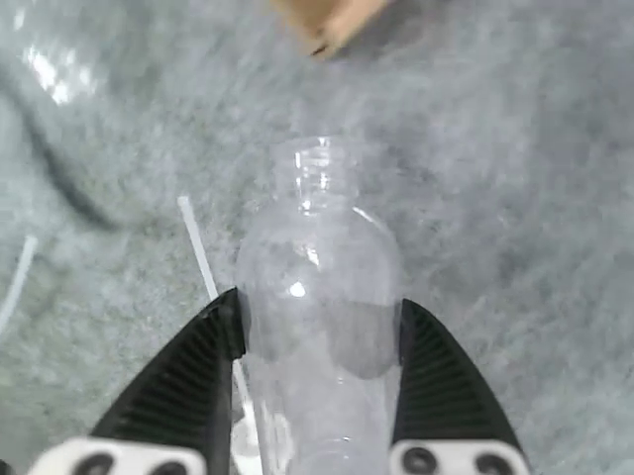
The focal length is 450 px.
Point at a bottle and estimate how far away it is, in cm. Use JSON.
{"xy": [320, 272], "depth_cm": 12.7}
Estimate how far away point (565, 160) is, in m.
0.166
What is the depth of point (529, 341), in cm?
19.2
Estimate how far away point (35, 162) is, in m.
0.150
